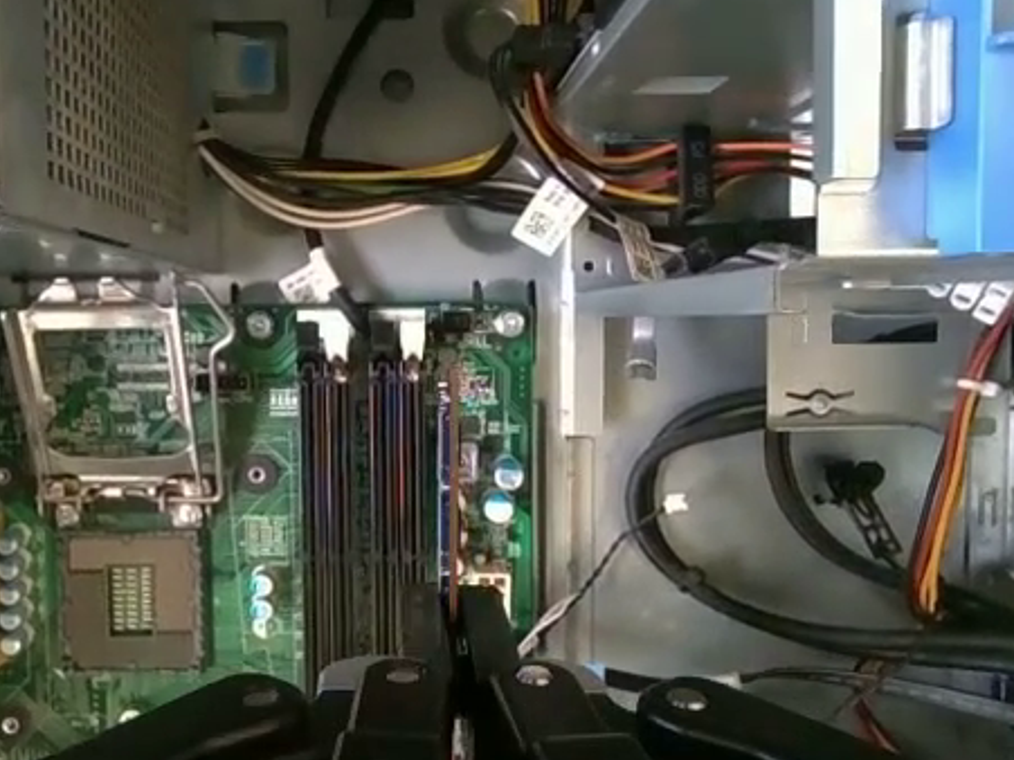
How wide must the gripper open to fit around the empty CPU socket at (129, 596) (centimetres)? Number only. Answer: 3.9
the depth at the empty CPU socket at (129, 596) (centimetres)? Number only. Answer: 25.9
